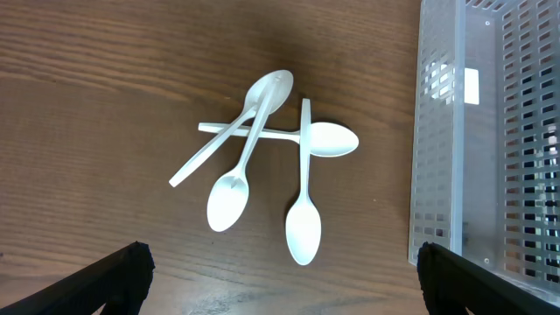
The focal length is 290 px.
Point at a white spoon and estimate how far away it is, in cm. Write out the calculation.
Position in the image: (302, 219)
Edge pixels: (303, 100), (303, 264)
Size in pixels = 264 - 100 = 164 px
Real size ~ 16.9 cm
Distance from the camera = focal length * real size / size in pixels = 290 * 16.9 / 164 = 29.9 cm
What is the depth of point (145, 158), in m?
0.290
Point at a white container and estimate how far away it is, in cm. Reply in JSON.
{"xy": [485, 200], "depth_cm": 31.8}
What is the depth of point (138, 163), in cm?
28.8
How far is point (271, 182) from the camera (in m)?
0.299
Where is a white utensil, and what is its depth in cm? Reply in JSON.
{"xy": [335, 141], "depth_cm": 30.1}
